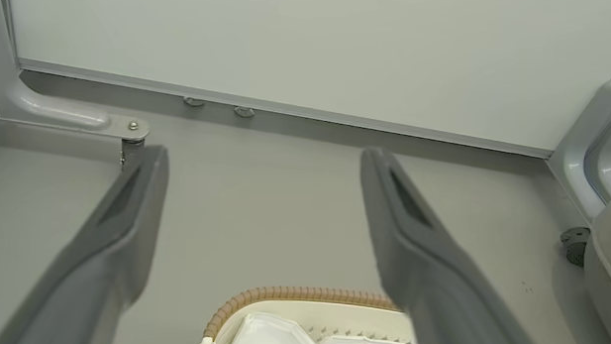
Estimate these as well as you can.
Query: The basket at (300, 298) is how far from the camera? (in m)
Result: approximately 0.466 meters
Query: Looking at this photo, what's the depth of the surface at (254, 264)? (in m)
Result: approximately 0.653 meters
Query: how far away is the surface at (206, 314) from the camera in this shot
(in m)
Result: approximately 0.583 meters
